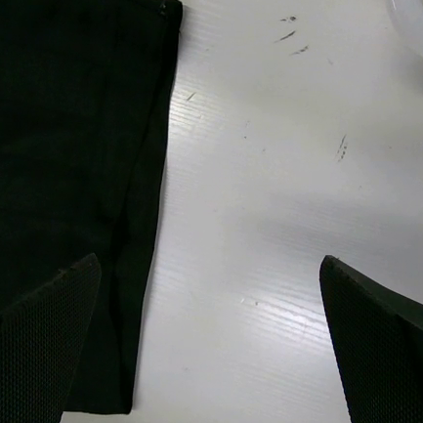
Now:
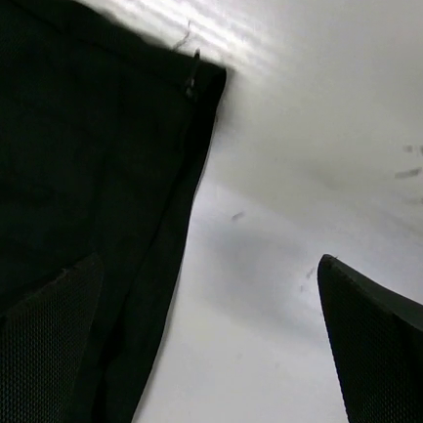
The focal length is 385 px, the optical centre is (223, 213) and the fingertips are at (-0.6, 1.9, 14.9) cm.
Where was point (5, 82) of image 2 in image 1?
[28, 36]
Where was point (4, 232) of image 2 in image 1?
[26, 154]
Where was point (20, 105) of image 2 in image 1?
[39, 51]
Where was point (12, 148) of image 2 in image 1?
[32, 87]
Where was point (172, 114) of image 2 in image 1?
[153, 31]
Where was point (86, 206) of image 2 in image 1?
[92, 120]
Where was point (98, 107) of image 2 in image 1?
[100, 41]
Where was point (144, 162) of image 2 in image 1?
[134, 74]
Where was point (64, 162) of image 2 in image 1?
[74, 89]
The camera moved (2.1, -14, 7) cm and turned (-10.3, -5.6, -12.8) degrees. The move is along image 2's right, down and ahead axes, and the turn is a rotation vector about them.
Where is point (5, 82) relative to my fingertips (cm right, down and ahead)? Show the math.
Same point in image 1: (28, 36)
Lens distortion: small
With the camera's turn undone = (28, 36) rotated by (10.3, 5.6, 12.8) degrees = (108, -86)
Parallax in y = -86 - 82 = -168 px
Pixels from centre = -86 - 213 = -299 px
Depth = (focal length * move down - pixels from centre * move ahead) / parallax = (385 * (-14) - (-299) * 7) / (-168) = (-5390 - (-2093)) / (-168) = -3297 / (-168) = 19.6 cm
Right of the camera ~ -11.3 cm
Down from the camera ~ -6.7 cm
Offset = (right, down, depth) - fingertips = (-11.3, -6.7, 19.6) - (-0.6, 1.9, 14.9) = (-10.7, -8.6, 4.7) cm
Is that point where the fingertips would close? no
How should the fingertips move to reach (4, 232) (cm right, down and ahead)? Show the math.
Same point in image 1: (26, 154)
Lens distortion: small
With the camera's turn undone = (26, 154) rotated by (10.3, 5.6, 12.8) degrees = (88, 46)
Parallax in y = 46 - 232 = -186 px
Pixels from centre = 46 - 213 = -167 px
Depth = (focal length * move down - pixels from centre * move ahead) / parallax = (385 * (-14) - (-167) * 7) / (-186) = (-5390 - (-1169)) / (-186) = -4221 / (-186) = 22.7 cm
Right of the camera ~ -13.1 cm
Down from the camera ~ 1.1 cm
Offset = (right, down, depth) - fingertips = (-13.1, 1.1, 22.7) - (-0.6, 1.9, 14.9) = (-12.5, -0.8, 7.8) cm
Is that point where the fingertips would close? no
